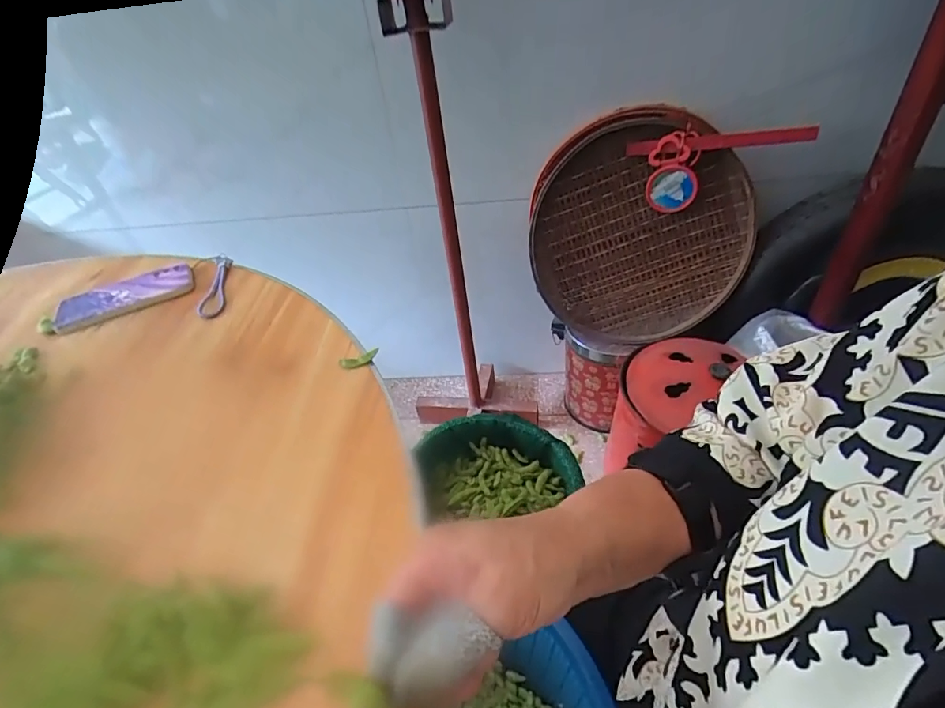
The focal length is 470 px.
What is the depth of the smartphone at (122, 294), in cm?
62.3
